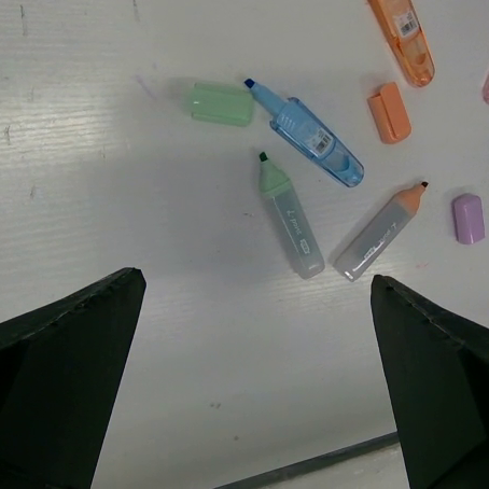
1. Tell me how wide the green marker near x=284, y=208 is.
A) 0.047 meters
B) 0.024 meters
B
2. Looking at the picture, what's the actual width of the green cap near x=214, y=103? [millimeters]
24 millimeters
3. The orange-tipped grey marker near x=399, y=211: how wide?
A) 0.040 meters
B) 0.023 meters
B
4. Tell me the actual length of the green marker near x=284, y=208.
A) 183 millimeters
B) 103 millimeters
B
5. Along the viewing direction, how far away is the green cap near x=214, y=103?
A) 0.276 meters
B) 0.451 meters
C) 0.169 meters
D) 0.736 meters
A
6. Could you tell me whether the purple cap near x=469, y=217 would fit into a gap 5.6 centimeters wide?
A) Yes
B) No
A
